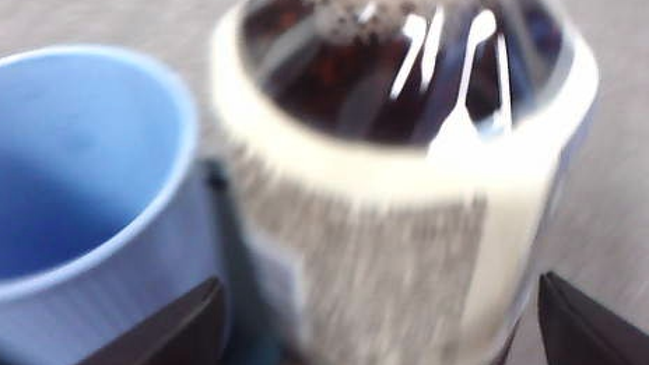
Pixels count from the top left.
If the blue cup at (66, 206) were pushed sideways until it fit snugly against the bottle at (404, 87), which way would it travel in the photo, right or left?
right

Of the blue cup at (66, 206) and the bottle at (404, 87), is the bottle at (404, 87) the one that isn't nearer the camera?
no

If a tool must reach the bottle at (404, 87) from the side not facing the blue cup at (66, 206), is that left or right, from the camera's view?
right

